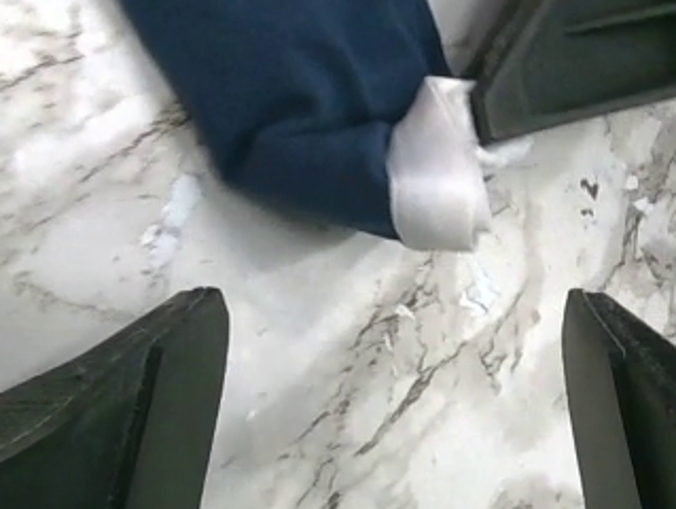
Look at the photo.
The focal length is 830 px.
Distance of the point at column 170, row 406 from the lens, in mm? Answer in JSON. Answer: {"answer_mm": 121}
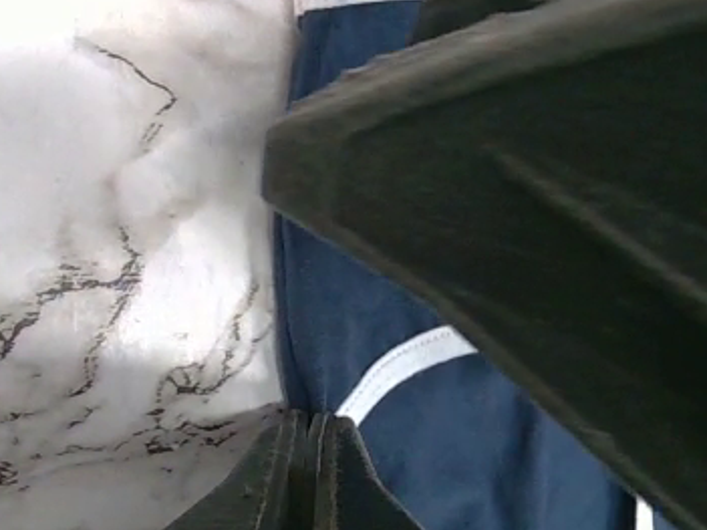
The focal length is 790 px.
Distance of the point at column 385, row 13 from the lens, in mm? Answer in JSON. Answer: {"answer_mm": 155}
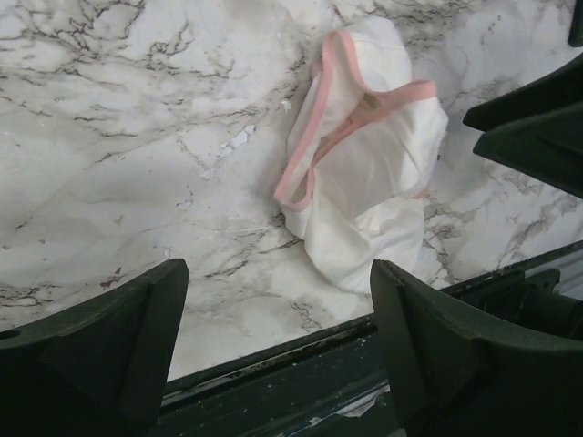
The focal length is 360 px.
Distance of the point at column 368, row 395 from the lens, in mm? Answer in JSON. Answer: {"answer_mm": 340}
